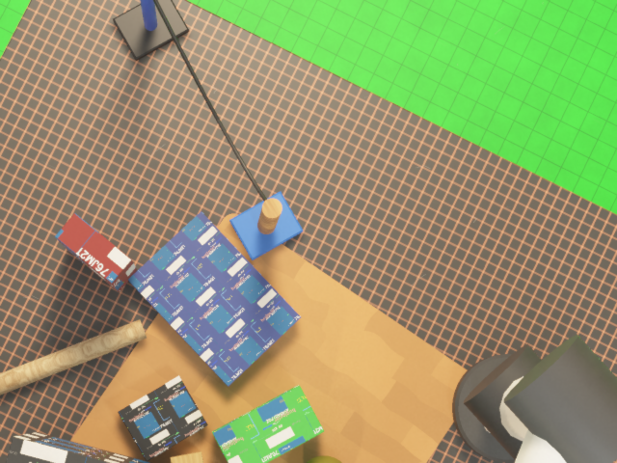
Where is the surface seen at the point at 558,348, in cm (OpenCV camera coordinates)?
(25.9, 12.1, 193.9)

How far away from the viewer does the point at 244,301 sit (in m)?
2.34

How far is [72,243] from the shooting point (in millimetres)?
2182

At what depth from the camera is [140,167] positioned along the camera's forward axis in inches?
93.65

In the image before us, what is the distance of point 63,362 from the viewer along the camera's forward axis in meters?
2.33

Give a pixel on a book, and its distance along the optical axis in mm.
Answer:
[214, 298], 2336 mm

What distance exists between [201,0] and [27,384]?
3.056 ft

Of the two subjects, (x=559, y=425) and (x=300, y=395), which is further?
(x=300, y=395)

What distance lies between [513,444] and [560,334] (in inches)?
10.15

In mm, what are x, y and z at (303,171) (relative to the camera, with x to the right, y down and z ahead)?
(-7, -77, 2389)

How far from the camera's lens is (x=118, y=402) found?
7.707 ft

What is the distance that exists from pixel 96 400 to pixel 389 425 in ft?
1.21

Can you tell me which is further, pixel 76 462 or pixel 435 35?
pixel 435 35

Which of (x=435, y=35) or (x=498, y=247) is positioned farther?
(x=435, y=35)

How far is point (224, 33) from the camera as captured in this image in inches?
94.49

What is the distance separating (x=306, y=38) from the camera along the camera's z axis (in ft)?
10.02

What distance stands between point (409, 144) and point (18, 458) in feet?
2.21

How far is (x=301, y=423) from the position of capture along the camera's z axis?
89.57 inches
